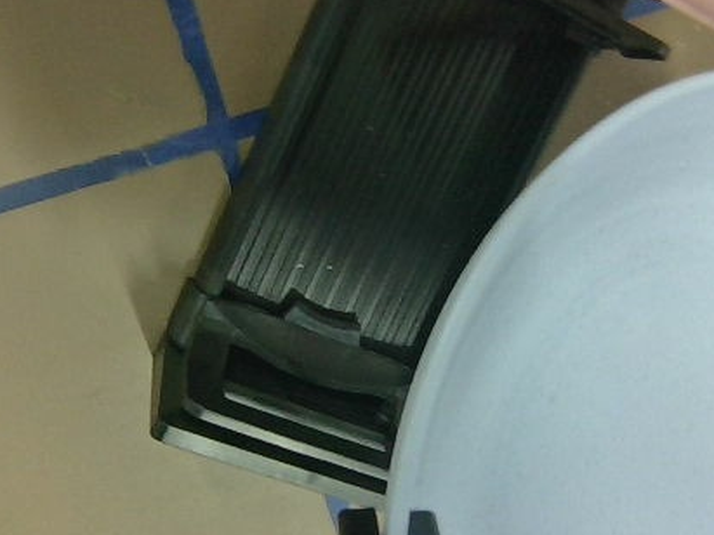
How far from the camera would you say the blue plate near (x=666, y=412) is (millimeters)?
198
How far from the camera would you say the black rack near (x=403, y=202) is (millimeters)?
338
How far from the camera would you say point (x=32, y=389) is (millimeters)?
350
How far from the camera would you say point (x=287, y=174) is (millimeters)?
324
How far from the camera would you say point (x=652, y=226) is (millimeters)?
188
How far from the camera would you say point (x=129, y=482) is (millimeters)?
372
